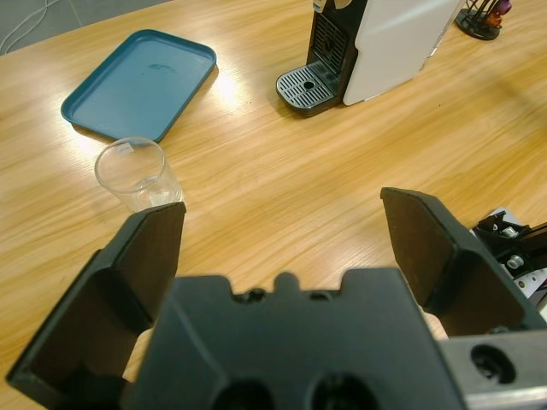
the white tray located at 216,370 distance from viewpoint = Not in the image.
the spot at 397,79 z distance from camera = 17.7 in.
